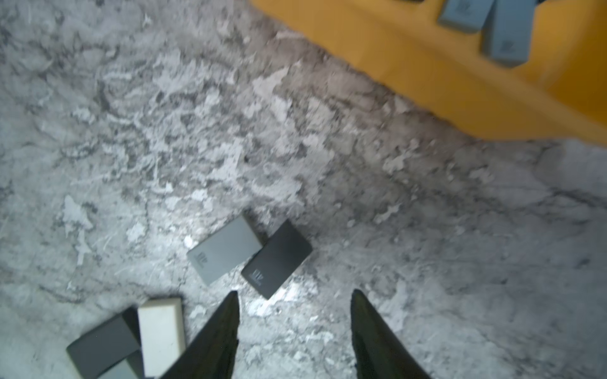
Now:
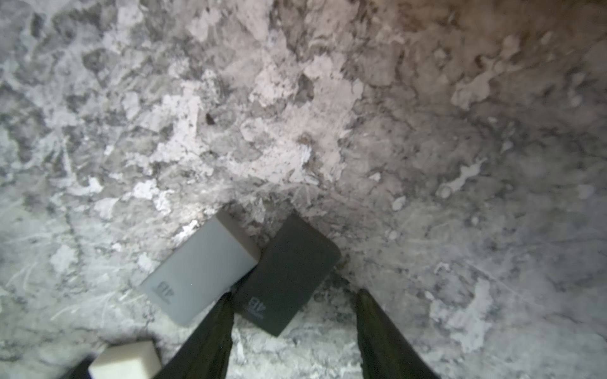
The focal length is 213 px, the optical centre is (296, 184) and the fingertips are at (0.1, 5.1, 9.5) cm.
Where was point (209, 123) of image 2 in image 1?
[245, 161]
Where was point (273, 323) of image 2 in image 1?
[266, 290]
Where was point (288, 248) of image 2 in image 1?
[282, 242]
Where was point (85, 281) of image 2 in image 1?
[146, 249]
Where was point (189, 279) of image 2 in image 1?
[218, 253]
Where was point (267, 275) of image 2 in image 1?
[267, 257]
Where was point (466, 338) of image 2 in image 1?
[391, 321]
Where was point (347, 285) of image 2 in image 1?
[316, 273]
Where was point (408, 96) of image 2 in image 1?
[359, 162]
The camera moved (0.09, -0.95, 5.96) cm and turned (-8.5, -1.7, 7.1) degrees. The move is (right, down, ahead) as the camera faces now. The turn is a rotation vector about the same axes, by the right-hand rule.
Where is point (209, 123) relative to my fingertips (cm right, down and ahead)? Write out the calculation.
In image 1: (245, 161)
Lens distortion: small
With the camera's turn undone = (245, 161) rotated by (8.5, 1.7, -7.1) degrees = (246, 135)
Shift in x = 246 - 209 = 37 px
Pixels from centre = 246 - 296 = -50 px
Depth = (focal length * move right - pixels from centre * move ahead) / shift = (213 * 0.09 - (-50) * 5.96) / 37 = (19.17 - (-298)) / 37 = 317.17 / 37 = 8.6 cm
Right of the camera: about -3.5 cm
Down from the camera: about -2.3 cm
Offset = (right, down, depth) - fingertips = (-3.5, -2.3, 8.6) - (0.1, 5.1, 9.5) = (-3.6, -7.4, -0.9) cm
Between the fingers? no
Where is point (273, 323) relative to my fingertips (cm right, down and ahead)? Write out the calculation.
In image 1: (266, 290)
Lens distortion: small
With the camera's turn undone = (266, 290) rotated by (8.5, 1.7, -7.1) degrees = (285, 255)
Shift in y = 255 - 323 = -68 px
Pixels from centre = 255 - 184 = 71 px
Depth = (focal length * move down - pixels from centre * move ahead) / shift = (213 * (-0.95) - 71 * 5.96) / (-68) = (-202.35 - 423.16) / (-68) = -625.51 / (-68) = 9.2 cm
Right of the camera: about -1.0 cm
Down from the camera: about 5.6 cm
Offset = (right, down, depth) - fingertips = (-1.0, 5.6, 9.2) - (0.1, 5.1, 9.5) = (-1.1, 0.5, -0.3) cm
Between the fingers? yes
